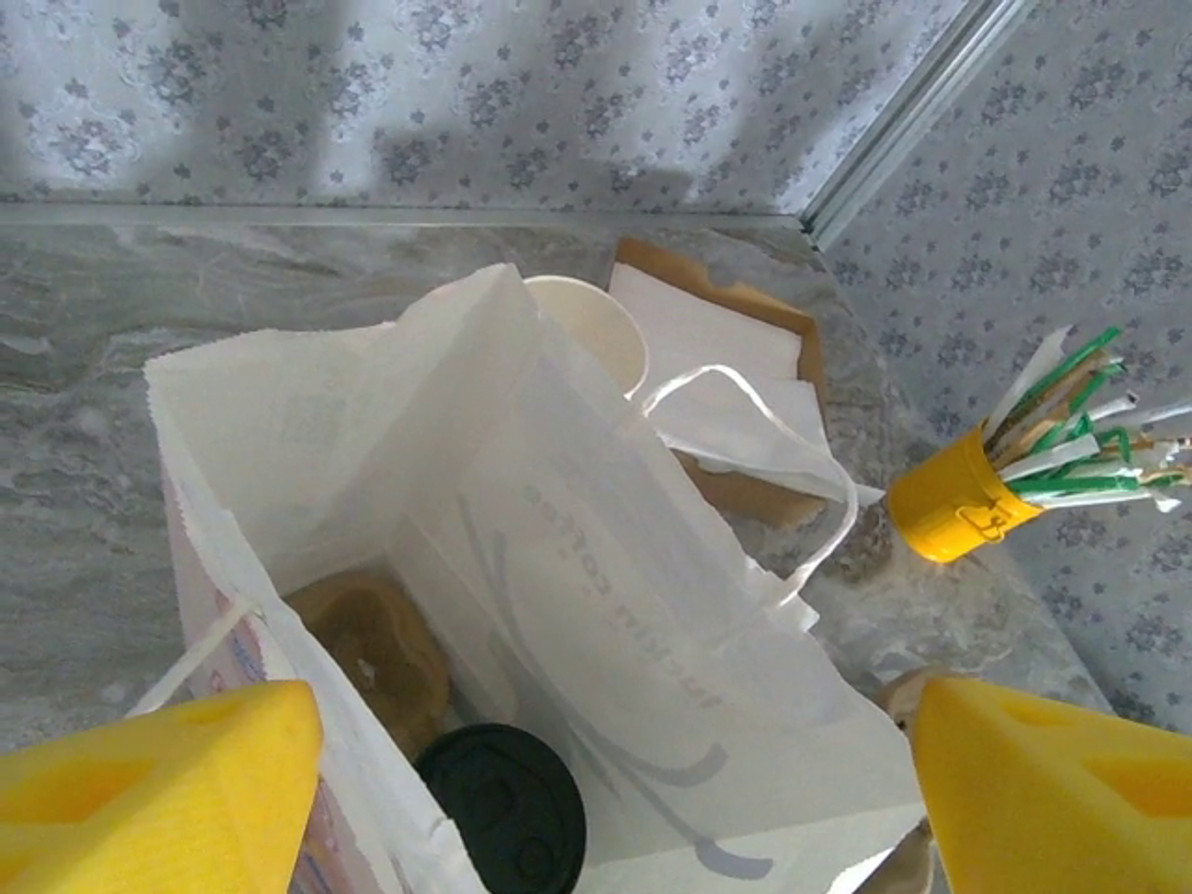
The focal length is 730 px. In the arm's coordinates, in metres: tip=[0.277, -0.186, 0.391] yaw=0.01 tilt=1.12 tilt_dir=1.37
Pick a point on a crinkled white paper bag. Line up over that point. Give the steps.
Crinkled white paper bag: pixel (615, 615)
Going straight down, the gripper lands at: (432, 844)
Error right in the picture ≈ 0.067 m
Error up in the picture ≈ 0.088 m
Picture right, in the arm's axes = (cos(yaw), sin(yaw)) = (cos(0.01), sin(0.01)) = (1.000, 0.010)
Picture up, in the arm's axes = (-sin(yaw), cos(yaw)) = (-0.010, 1.000)
Move = error right × picture right + error up × picture up = 0.067 × (1.000, 0.010) + 0.088 × (-0.010, 1.000) = (0.066, 0.089) m
Goal = tip + move = (0.277, -0.186) + (0.066, 0.089) = (0.343, -0.097) m
Length of the move = √(0.066² + 0.089²) = 0.111 m
Lined up before moving (within 0.02 m)? 0.111 ≥ 0.02, so no
